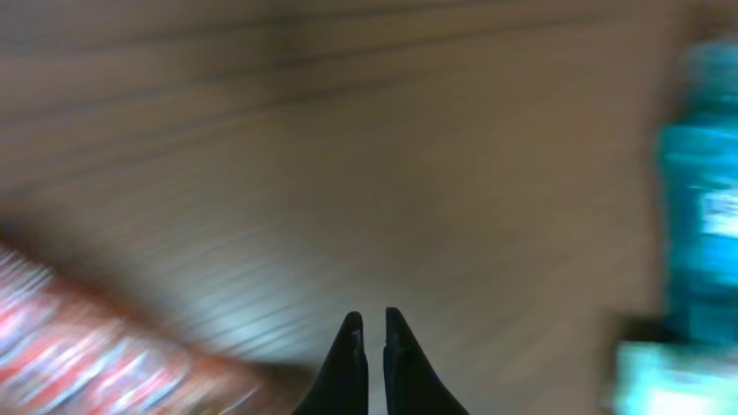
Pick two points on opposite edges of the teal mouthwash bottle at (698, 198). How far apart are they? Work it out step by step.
Physical size ≈ 18.0 cm
Endpoints: (698, 47), (698, 341)
Size in pixels = 341 - 47 = 294 px
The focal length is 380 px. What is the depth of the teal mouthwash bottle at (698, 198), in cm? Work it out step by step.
Distance = focal length · physical size / size in pixels = 380 · 18.0 / 294 = 23.3 cm
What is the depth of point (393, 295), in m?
0.207
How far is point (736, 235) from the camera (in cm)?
20.9
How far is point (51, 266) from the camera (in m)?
0.170
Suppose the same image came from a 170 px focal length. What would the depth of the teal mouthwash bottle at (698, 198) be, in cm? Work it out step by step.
Distance = focal length · physical size / size in pixels = 170 · 18.0 / 294 = 10.4 cm
